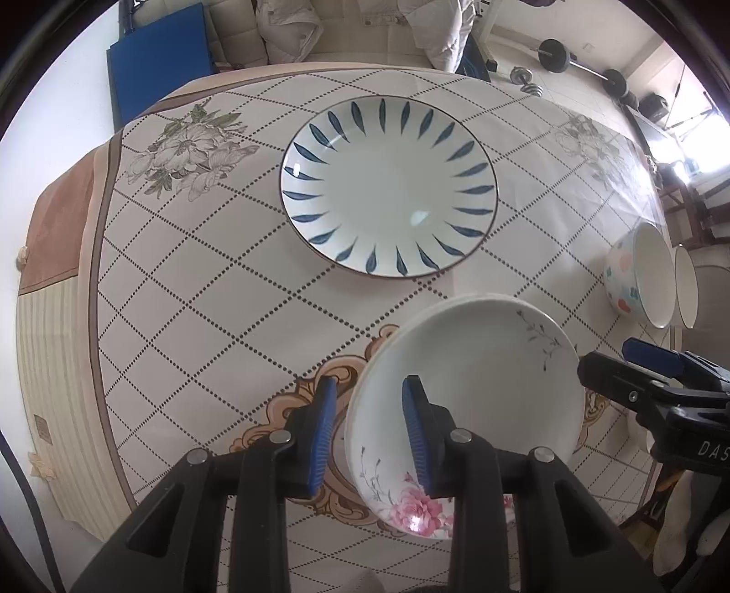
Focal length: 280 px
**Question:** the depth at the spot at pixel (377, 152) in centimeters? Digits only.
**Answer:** 22.8

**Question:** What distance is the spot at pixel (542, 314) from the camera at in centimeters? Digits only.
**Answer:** 18.3

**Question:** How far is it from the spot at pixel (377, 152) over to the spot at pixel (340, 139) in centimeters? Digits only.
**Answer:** 3.7

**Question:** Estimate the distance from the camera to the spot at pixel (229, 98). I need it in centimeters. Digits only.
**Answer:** 23.3

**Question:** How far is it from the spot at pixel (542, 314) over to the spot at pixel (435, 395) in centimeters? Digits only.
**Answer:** 10.3

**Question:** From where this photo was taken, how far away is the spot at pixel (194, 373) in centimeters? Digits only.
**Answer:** 21.6

